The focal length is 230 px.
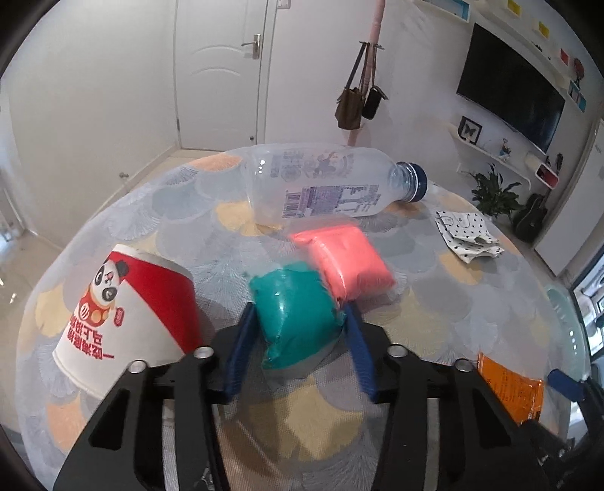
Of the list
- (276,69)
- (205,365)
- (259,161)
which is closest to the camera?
(205,365)

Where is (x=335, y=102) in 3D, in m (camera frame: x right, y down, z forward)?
(0.224, -1.006, 1.347)

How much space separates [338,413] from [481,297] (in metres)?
0.167

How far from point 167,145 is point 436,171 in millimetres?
2259

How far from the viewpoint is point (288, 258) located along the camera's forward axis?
165mm

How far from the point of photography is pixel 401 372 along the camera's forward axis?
63 millimetres

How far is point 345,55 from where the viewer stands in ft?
3.533

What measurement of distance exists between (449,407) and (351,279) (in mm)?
90

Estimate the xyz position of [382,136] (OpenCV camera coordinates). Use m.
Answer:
(0.581, -0.821, 1.469)

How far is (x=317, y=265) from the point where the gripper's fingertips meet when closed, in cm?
3.0

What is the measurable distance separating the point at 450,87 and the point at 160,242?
1805mm

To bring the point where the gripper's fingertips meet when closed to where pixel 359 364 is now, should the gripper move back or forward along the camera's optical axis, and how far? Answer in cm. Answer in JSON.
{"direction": "back", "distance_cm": 5.0}

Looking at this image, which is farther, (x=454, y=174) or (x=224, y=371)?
(x=454, y=174)

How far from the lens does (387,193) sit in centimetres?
18.6

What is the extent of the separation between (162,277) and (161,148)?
6.757 ft

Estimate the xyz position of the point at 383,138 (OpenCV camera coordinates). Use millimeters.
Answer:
(585, -812, 1476)

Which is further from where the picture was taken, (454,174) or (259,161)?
(454,174)

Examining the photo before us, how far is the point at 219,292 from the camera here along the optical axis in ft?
0.458

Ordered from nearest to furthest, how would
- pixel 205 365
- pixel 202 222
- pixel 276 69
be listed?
pixel 205 365 → pixel 202 222 → pixel 276 69

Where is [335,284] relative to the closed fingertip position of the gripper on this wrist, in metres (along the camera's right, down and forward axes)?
(0.019, -0.015, 0.002)

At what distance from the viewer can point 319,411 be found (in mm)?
103

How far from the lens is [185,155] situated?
5.675 ft

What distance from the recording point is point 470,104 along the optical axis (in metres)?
1.073

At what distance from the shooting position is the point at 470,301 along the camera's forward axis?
16.1 cm

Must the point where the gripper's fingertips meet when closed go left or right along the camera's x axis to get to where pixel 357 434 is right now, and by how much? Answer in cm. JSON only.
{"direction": "right", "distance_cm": 3.0}

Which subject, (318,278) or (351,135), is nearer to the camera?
(318,278)

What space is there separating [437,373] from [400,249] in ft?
0.452
